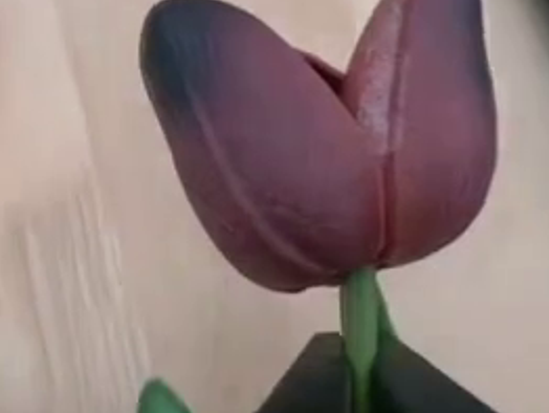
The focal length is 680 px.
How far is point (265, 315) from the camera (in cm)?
20.1
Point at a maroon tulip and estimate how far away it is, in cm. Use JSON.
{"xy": [334, 160], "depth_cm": 9.0}
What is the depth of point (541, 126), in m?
0.231
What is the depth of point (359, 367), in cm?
9.3
